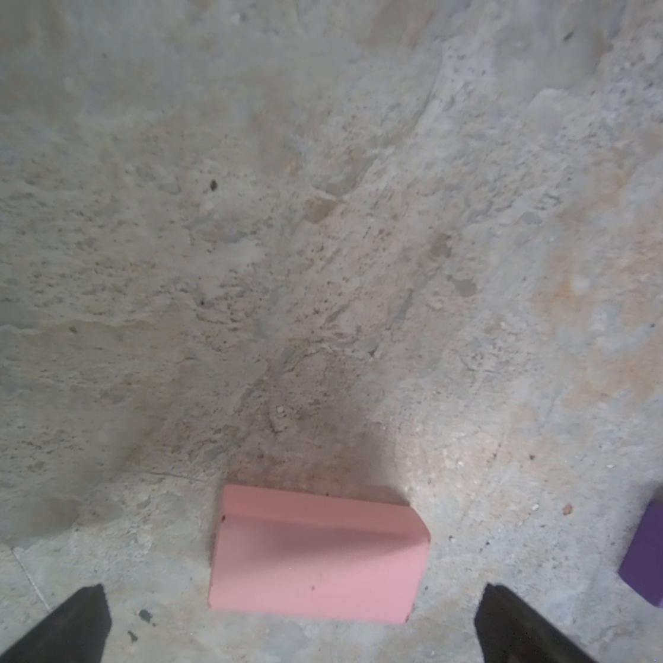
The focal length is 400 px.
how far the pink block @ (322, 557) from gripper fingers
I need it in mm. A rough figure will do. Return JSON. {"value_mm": 20}
